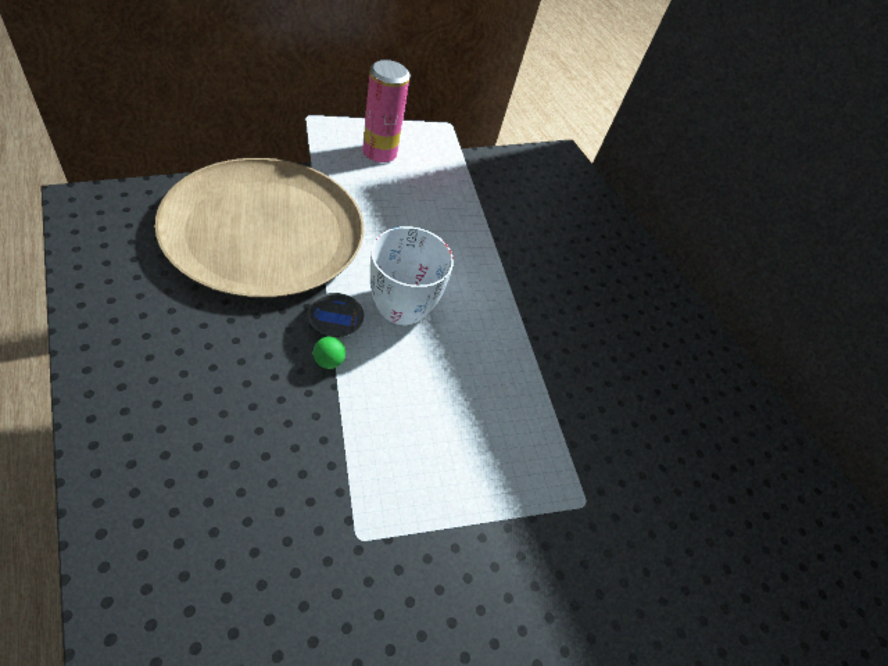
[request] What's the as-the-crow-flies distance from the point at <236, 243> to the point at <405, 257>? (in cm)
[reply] Around 20.8 centimetres.
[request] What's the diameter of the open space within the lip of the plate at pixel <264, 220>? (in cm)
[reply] Around 23.8 centimetres.
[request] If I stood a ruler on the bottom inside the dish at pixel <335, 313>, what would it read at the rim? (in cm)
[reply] Around 0.9 centimetres.
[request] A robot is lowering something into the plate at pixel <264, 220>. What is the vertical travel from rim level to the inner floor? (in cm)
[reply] Around 1.6 centimetres.
